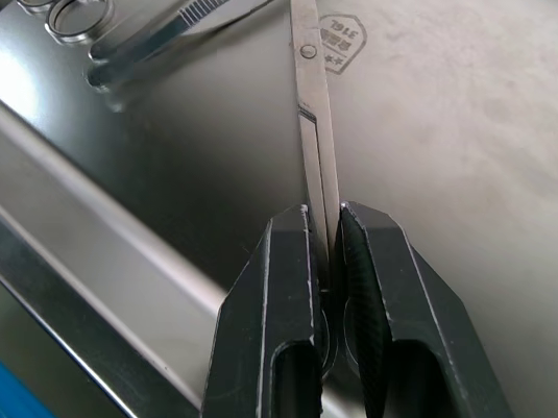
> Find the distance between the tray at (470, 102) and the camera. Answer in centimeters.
12 cm
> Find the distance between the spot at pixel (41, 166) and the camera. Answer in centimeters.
13 cm
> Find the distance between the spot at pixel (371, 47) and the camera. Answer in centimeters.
13 cm
